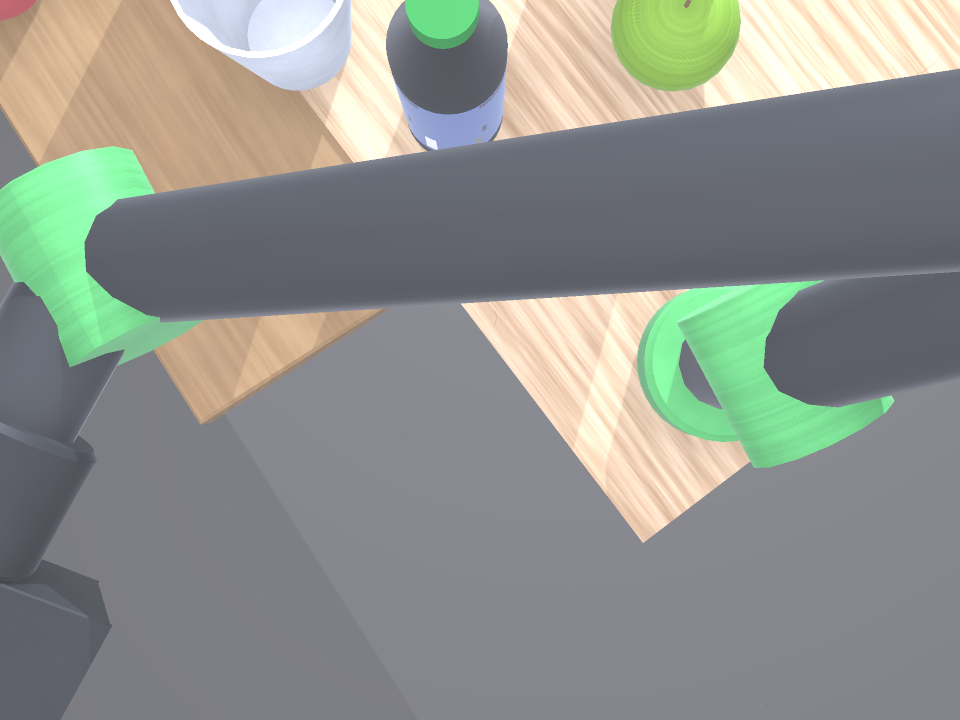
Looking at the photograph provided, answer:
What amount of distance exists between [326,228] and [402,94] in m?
0.182

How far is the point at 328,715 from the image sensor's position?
1475mm

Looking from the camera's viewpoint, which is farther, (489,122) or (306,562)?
(306,562)

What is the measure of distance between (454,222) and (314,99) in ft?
1.058

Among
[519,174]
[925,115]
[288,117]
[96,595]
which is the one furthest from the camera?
[288,117]

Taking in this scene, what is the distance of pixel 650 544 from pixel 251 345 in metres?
0.981

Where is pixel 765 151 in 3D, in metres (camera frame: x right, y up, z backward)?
(0.073, 0.053, -0.267)

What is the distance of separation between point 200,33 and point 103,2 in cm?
15.1

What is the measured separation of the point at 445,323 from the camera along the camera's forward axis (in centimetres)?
147.9

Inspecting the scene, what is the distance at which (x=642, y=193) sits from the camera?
0.284 meters

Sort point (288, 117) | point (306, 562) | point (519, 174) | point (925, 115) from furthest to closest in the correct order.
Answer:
point (306, 562), point (288, 117), point (519, 174), point (925, 115)

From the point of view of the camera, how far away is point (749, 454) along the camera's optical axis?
457 mm

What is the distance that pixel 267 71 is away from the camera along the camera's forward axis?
1.767 feet

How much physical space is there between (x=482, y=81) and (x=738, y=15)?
169 millimetres

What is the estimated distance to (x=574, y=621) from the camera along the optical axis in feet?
4.837

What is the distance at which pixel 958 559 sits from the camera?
4.831ft

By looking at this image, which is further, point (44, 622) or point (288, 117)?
point (288, 117)

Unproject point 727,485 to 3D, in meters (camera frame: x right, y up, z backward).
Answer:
(0.348, -0.177, -1.475)

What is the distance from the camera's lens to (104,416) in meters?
1.480

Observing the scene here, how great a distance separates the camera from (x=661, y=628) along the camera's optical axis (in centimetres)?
147.4

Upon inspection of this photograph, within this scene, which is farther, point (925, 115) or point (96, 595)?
point (96, 595)

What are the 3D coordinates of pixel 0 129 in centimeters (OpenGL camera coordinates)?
(-67.9, 32.6, -148.5)

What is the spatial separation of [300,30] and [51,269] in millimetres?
260
